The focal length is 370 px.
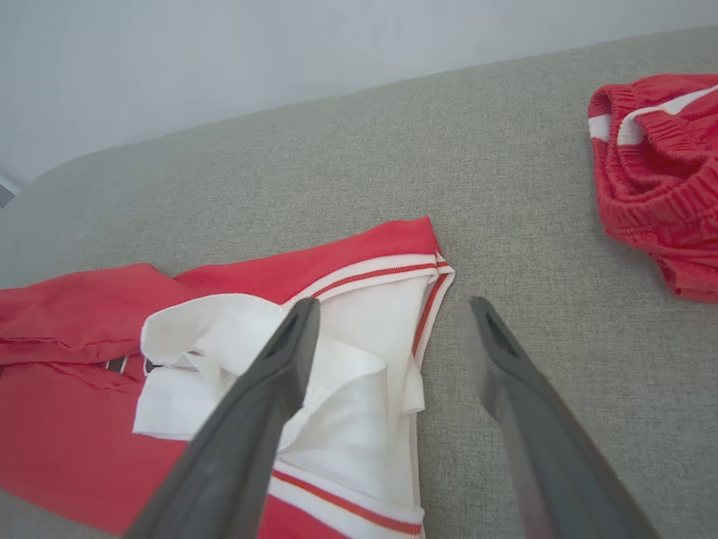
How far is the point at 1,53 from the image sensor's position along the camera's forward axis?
649 millimetres

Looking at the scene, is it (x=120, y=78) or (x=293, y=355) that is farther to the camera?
(x=120, y=78)

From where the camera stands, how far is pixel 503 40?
0.433 meters

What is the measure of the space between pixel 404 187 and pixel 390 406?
0.149 m

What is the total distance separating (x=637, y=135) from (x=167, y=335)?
0.822 ft

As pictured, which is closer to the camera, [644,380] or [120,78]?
[644,380]

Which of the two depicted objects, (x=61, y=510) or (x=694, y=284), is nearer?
(x=694, y=284)

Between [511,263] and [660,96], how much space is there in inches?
4.78

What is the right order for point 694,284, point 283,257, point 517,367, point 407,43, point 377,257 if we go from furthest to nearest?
point 407,43
point 283,257
point 377,257
point 694,284
point 517,367

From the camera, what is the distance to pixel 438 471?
0.511ft

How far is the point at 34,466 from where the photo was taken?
238mm

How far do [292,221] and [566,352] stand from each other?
0.644 ft

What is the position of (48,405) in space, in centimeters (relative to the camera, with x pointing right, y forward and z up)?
(-20.6, 26.0, -9.1)

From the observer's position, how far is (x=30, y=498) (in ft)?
0.741

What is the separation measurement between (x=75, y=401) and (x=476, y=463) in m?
0.253

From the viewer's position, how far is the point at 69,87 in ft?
2.212

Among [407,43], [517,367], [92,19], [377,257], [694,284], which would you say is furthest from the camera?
[92,19]

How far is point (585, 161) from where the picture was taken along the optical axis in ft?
0.684

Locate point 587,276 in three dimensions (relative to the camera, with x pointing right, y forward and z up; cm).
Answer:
(11.2, 16.9, -0.4)

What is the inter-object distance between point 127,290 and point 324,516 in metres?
0.205

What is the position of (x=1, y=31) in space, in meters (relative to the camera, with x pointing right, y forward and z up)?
(-0.579, 0.611, 0.384)

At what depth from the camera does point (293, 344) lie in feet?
0.288

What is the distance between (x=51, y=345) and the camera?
27.1 cm
